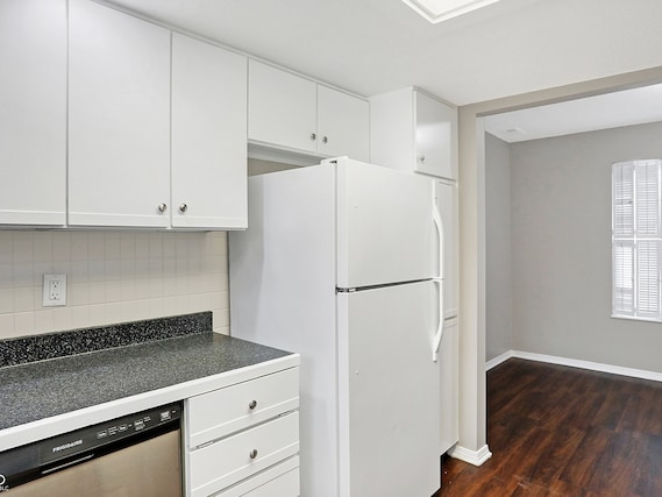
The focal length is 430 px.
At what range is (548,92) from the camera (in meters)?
2.47

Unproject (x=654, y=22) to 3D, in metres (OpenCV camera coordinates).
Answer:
(1.28, -0.89, 1.67)

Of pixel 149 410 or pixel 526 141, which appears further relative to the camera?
pixel 526 141

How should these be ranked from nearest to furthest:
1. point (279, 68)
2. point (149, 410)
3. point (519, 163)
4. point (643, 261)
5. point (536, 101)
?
point (149, 410)
point (279, 68)
point (536, 101)
point (643, 261)
point (519, 163)

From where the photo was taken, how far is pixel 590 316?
15.0 ft

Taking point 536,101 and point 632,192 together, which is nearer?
point 536,101

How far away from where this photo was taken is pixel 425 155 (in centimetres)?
248

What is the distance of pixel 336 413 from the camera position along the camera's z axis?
1.81 metres

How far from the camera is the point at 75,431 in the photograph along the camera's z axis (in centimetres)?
118

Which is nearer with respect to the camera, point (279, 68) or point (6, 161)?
point (6, 161)

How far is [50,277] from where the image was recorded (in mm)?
1706

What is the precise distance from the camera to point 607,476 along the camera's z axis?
8.41ft

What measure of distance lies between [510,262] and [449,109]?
2.94m

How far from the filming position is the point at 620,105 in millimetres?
3575

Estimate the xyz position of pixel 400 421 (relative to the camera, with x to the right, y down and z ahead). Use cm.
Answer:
(33, 82, 204)

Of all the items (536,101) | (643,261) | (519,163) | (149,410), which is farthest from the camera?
(519,163)

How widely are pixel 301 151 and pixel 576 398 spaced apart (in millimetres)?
3378

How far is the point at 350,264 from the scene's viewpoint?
178cm

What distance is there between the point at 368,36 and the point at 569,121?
3154 millimetres

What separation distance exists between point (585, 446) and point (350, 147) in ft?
8.50

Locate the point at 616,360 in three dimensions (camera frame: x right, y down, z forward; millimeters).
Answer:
(2978, 1167, 4428)

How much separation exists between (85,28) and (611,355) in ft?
16.9

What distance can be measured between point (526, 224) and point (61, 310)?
470 centimetres
